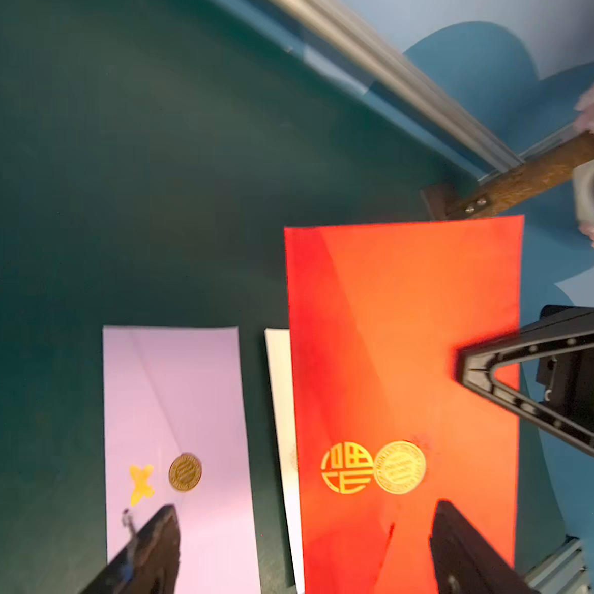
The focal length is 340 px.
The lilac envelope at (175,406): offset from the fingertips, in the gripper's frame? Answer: Left: 10.4 cm, down: 9.6 cm, forward: 15.2 cm
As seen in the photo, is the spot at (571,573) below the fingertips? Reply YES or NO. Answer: YES
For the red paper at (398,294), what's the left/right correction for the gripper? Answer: Right: 4.0 cm
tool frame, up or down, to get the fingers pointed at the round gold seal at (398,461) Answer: Down
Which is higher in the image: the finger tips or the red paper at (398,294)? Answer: The red paper at (398,294)
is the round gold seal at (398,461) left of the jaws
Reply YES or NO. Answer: NO
